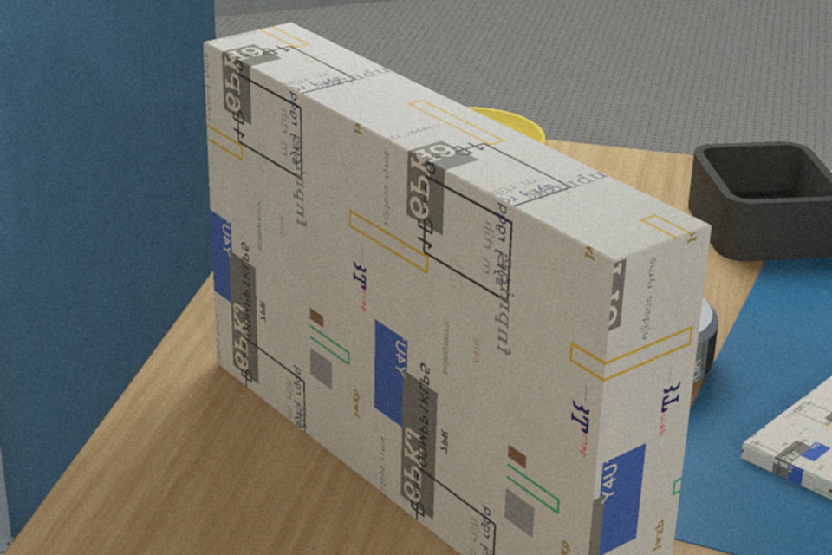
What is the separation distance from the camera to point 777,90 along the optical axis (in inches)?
154.79

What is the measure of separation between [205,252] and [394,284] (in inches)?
84.53

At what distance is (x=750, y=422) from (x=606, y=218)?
10.84 inches

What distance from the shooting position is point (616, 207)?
693 mm

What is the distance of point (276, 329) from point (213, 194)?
0.084m

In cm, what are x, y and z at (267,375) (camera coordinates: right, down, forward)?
(-8.4, 5.5, 91.2)

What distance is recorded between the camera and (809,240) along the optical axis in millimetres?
1088

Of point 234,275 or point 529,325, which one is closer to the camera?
point 529,325

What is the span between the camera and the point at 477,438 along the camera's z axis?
29.97 inches

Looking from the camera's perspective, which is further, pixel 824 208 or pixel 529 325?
pixel 824 208

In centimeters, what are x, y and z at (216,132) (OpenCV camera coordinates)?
(-10.9, -7.9, 88.1)

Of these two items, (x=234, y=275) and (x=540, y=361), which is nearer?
(x=540, y=361)

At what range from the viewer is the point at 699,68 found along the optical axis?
13.313 feet

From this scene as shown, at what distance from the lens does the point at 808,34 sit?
14.114ft

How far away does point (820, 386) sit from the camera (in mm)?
931

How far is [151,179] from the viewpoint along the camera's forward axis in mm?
2583

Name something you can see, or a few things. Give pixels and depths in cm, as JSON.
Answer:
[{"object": "tray", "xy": [763, 218], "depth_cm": 107.5}]

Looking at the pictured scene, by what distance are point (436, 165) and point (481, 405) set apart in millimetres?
114
